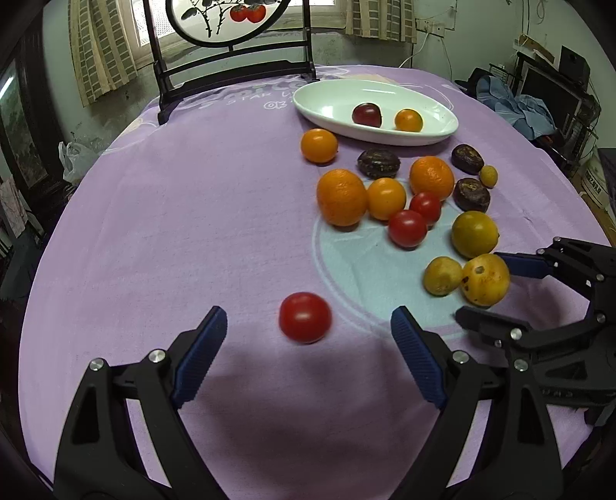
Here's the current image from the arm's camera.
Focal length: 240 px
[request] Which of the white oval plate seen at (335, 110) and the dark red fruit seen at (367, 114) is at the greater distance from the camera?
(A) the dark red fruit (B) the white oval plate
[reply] (B)
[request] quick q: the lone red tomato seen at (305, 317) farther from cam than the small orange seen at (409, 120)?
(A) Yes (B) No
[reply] (B)
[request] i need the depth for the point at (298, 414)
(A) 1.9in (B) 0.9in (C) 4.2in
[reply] (C)
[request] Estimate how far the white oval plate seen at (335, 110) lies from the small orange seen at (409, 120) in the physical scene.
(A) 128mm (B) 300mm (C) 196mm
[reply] (A)
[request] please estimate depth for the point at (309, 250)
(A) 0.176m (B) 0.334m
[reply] (A)
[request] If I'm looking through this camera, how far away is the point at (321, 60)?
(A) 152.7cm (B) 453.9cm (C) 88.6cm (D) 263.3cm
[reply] (C)
